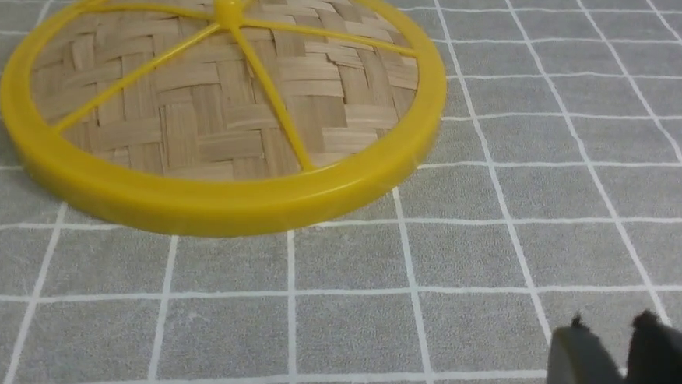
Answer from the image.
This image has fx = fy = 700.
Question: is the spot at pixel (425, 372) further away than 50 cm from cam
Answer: no

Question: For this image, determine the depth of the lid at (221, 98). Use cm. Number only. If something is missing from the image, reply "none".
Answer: 32.2

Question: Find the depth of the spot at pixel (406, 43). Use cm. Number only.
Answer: 38.8

